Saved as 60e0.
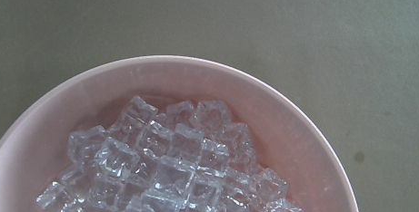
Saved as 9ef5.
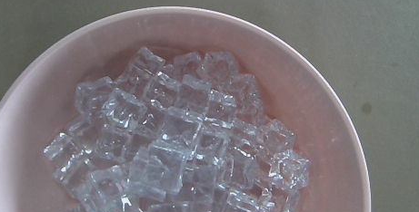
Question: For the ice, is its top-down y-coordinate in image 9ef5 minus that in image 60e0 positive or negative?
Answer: negative

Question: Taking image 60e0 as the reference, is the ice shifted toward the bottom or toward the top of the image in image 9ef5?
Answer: toward the top

